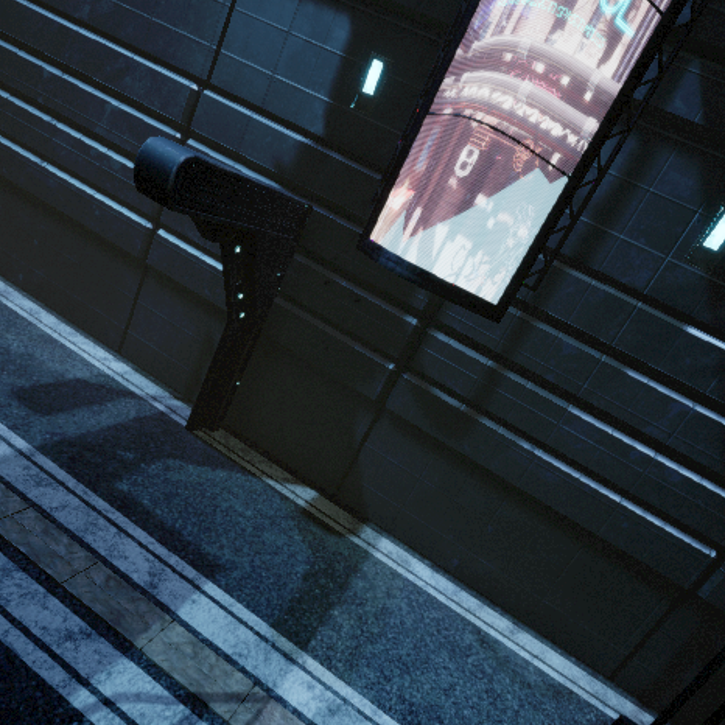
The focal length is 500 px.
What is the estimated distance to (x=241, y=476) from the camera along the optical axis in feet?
30.6

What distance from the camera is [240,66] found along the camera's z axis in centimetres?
971

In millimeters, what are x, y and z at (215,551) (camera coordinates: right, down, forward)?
(-2194, 2835, 7257)

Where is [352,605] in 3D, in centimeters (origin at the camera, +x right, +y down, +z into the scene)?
(-16, 379, 750)

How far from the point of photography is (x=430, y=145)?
8709 millimetres

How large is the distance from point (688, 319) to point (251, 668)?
8.07 metres

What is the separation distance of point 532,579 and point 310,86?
32.2ft

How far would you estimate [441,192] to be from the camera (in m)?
8.73

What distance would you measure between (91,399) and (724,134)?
1114 cm

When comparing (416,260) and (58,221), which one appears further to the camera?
(58,221)

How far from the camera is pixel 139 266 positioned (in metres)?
11.0

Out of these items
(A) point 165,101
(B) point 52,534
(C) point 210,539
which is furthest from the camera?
(A) point 165,101

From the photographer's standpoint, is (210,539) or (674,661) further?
(674,661)

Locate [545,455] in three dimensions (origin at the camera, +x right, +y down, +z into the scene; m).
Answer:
(3.13, 1.60, 8.44)

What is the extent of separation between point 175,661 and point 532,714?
5298 millimetres

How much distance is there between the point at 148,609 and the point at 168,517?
5.77 ft

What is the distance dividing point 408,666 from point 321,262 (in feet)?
22.9

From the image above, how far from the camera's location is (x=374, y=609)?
7.65m

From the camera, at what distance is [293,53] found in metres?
9.33

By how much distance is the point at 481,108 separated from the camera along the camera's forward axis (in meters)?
8.38

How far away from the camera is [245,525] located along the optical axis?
26.5ft

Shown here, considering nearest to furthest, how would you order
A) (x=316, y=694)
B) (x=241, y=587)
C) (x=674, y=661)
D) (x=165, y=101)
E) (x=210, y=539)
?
(x=316, y=694) → (x=241, y=587) → (x=210, y=539) → (x=674, y=661) → (x=165, y=101)
